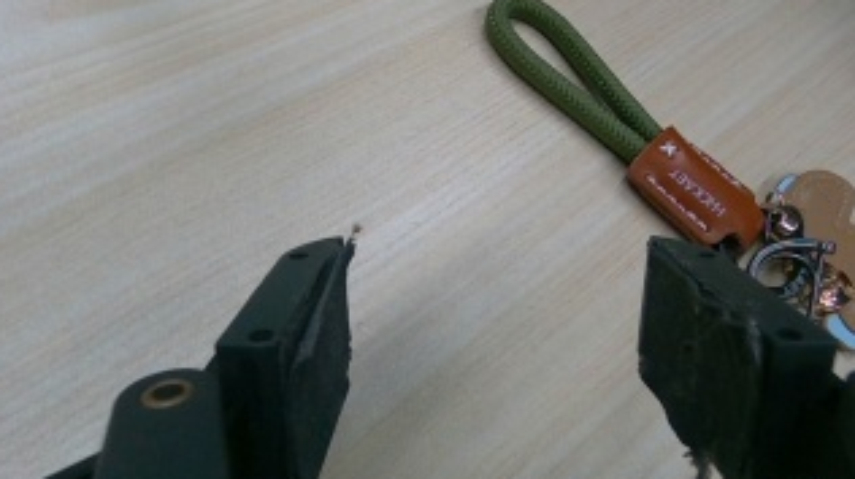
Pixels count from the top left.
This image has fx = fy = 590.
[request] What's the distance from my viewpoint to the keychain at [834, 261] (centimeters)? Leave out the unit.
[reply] 17.3
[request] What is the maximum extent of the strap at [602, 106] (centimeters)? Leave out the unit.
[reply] 6.7
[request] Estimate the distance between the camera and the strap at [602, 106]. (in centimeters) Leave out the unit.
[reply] 18.7
